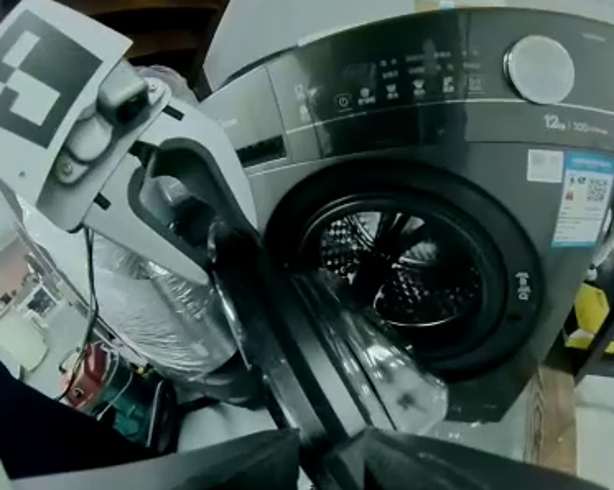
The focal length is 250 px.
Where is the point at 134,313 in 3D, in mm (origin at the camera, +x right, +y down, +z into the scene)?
(-515, 174, 643)

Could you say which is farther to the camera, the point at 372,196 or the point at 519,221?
the point at 372,196

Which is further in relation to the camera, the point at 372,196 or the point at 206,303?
the point at 206,303

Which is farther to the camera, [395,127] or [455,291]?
[455,291]

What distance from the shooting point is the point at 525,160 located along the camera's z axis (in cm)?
20.3

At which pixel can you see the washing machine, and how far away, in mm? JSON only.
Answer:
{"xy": [465, 107], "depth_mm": 215}

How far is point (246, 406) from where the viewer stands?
75.5 centimetres

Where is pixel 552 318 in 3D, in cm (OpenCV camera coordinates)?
(36.2, 8.5, 25.5)

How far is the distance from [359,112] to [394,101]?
0.131ft

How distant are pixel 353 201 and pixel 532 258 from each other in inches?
9.77

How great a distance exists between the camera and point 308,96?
28.9cm

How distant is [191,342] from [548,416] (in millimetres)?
1095

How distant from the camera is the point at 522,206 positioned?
0.22m

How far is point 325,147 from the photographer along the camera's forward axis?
1.025ft

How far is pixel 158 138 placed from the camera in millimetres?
150

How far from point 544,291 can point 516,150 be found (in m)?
0.20

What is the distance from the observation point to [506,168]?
21.8 centimetres

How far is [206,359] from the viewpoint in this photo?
685 millimetres
